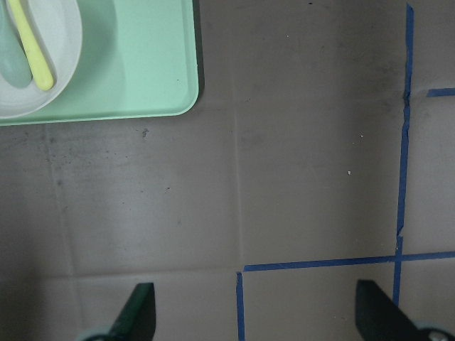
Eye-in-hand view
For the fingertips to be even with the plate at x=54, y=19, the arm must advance 10 in.
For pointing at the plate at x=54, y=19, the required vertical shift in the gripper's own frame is up.
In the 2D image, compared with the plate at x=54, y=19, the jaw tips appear lower.
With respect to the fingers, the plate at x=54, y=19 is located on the left.
